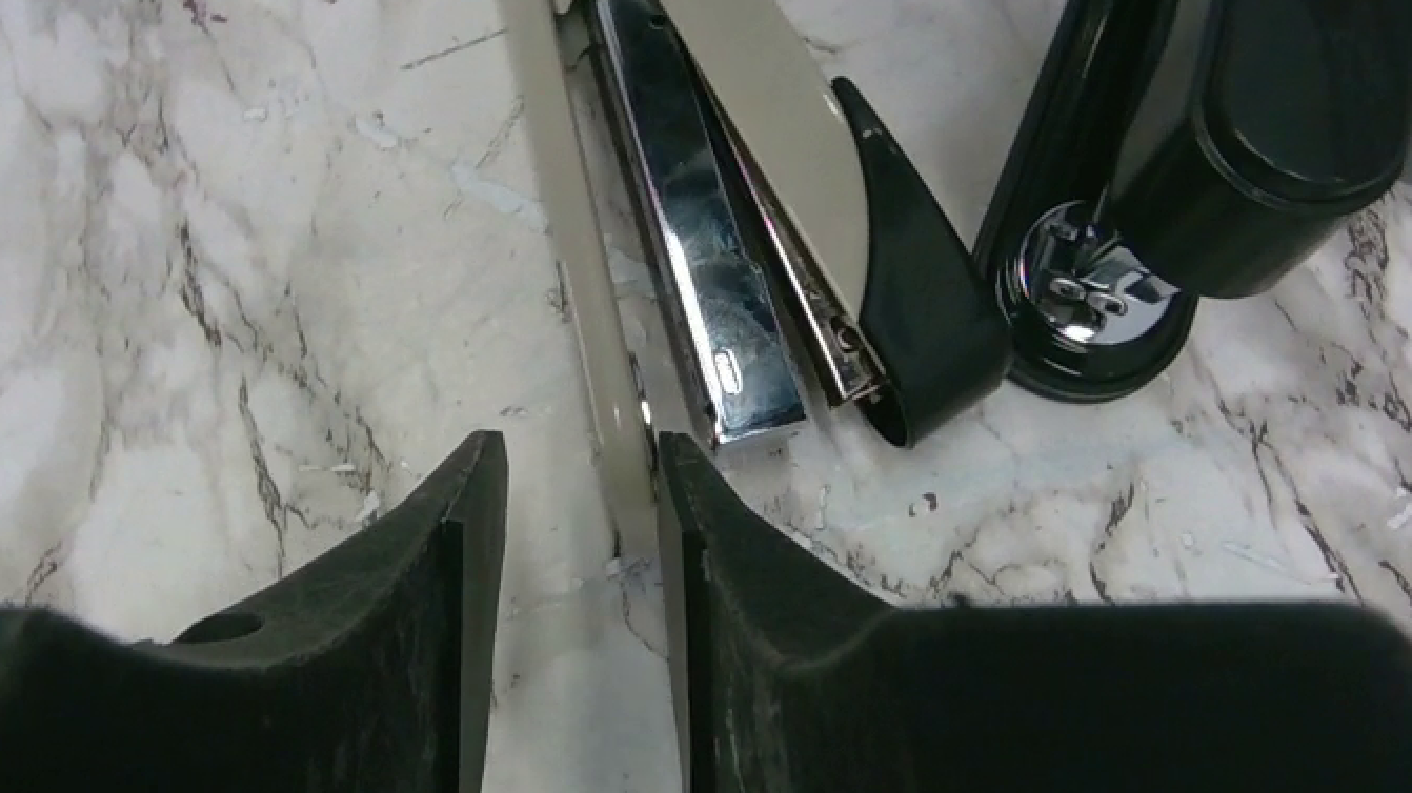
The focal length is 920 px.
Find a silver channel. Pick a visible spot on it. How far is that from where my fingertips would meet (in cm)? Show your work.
Where the fingertips would meet: at (585, 451), depth ≈ 14.9 cm
Silver channel: at (733, 356), depth ≈ 16.4 cm
Forward = object depth − fingertip depth = 16.4 − 14.9 = 1.5 cm
Right of the fingertips ≈ 2.6 cm
Down from the fingertips ≈ -1.5 cm
Straight-line distance = √(forward² + right² + down²) = √(1.5² + 2.6² + (-1.5)²) = 3.4 cm
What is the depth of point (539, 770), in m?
0.171
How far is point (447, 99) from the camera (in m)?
0.206
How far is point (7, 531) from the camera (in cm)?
19.3
